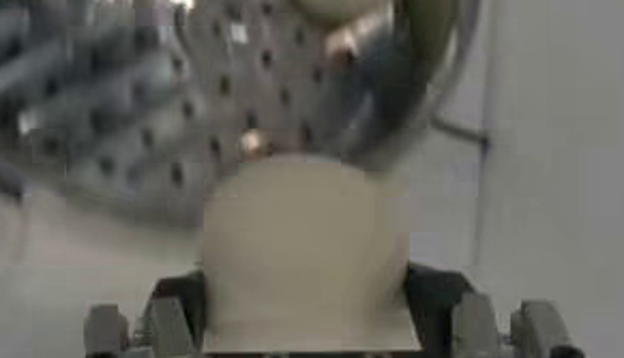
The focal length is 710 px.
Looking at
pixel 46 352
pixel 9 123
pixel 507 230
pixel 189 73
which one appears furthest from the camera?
pixel 507 230

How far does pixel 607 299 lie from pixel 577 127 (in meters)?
0.132

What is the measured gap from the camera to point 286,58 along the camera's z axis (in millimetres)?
381

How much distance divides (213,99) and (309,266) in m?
0.168

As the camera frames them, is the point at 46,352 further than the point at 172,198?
Yes

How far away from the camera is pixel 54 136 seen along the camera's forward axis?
32.3 centimetres

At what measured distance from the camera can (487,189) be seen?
2.035 feet

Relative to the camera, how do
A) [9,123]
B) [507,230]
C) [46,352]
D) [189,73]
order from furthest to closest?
[507,230] > [46,352] > [189,73] > [9,123]

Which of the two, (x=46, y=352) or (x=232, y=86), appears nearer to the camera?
(x=232, y=86)

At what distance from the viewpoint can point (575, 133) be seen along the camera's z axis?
0.559 meters

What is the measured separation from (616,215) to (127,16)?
0.372 metres

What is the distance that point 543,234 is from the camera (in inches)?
22.41

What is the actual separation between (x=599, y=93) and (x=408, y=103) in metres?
0.262

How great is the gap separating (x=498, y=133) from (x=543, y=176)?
6.6cm

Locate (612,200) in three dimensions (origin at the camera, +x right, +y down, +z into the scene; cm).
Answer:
(21.7, 1.5, 52.4)

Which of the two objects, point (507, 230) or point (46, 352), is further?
point (507, 230)

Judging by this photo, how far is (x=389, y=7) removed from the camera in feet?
1.286

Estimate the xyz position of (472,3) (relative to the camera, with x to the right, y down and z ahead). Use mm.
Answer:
(83, -91, 365)

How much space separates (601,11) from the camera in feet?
1.867

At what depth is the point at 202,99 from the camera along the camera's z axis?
35.7cm

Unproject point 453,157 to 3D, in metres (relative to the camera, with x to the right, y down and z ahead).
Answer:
(0.119, -0.019, 0.606)

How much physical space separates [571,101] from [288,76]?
29.0 cm

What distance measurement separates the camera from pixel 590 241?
0.532m
